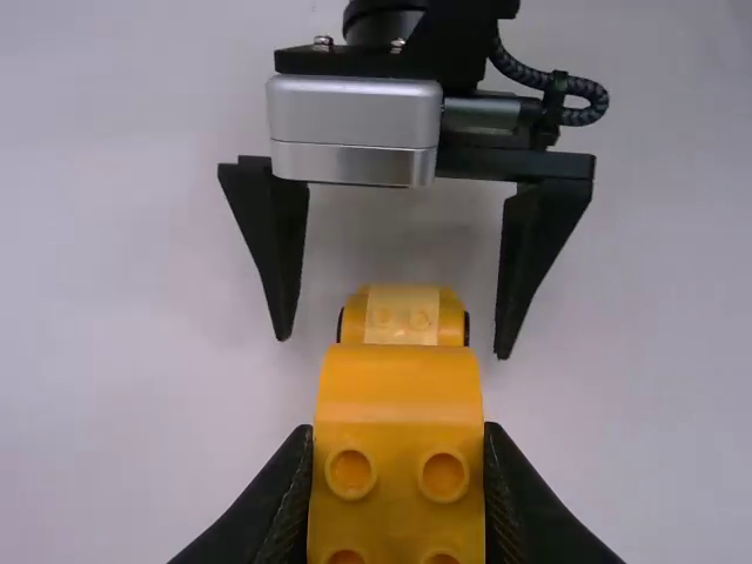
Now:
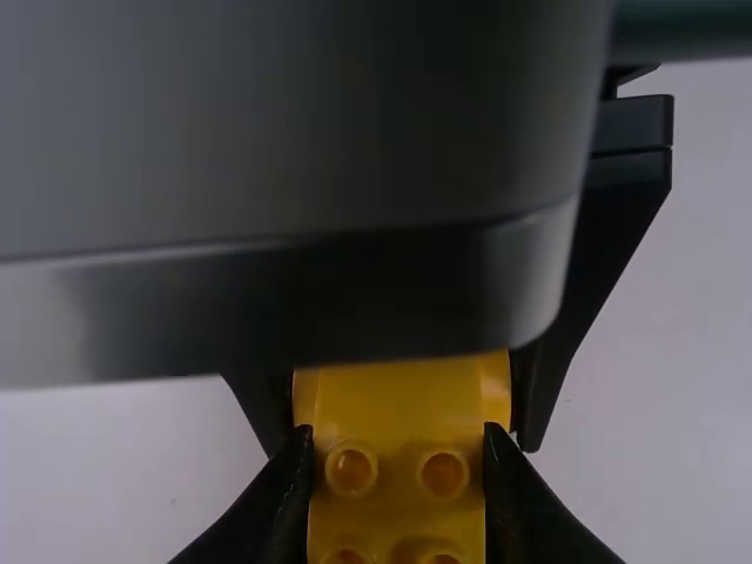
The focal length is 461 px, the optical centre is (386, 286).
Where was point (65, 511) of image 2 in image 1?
[230, 463]
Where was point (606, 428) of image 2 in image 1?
[571, 391]
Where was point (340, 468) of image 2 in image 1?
moved
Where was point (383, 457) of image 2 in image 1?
moved
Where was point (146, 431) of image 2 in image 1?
[278, 411]
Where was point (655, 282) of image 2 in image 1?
[594, 299]
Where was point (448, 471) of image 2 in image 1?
moved
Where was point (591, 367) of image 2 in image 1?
[558, 354]
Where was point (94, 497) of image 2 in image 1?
[248, 454]
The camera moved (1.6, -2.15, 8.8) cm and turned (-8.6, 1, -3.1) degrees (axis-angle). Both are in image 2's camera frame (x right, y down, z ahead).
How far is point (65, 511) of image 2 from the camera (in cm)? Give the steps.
Match in image 1: (230, 463)
Lens distortion: small
Corrected for the turn = (230, 463) rotated by (8.6, -1, 3.1) degrees = (221, 380)
Disparity in x = 221 - 65 = 156 px
Pixels from centre = 221 - 386 = -165 px
Depth = (focal length × move right - pixels from centre × move ahead) / disparity = (461 × 1.6 - (-165) × 8.8) / 156 = (737.6 - (-1452)) / 156 = 2189.6 / 156 = 14.0 cm
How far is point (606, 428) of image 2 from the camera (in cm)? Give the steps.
Match in image 1: (571, 391)
Lens distortion: small
Corrected for the turn = (571, 391) rotated by (8.6, -1, 3.1) degrees = (554, 329)
Disparity in y = 329 - 428 = -99 px
Pixels from centre = 329 - 286 = 43 px
Depth = (focal length × move down - pixels from centre × move ahead) / disparity = (461 × (-2.15) - 43 × 8.8) / (-99) = (-991.15 - 378.4) / (-99) = -1369.55 / (-99) = 13.8 cm
